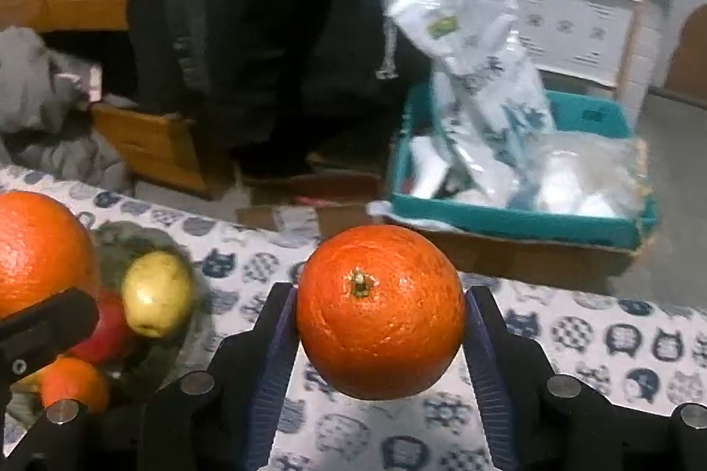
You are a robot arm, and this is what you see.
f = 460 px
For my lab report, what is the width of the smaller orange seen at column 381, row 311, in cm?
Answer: 4.0 cm wide.
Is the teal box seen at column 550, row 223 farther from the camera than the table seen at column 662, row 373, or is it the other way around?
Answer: The teal box is farther.
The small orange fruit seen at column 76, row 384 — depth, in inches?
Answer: About 11.5 in.
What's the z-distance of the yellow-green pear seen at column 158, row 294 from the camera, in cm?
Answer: It's roughly 34.3 cm from the lens.
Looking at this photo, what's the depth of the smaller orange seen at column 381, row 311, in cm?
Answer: Roughly 9.6 cm from the viewpoint.
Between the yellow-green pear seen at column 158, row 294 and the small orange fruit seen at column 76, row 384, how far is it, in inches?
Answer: Approximately 4.4 in.
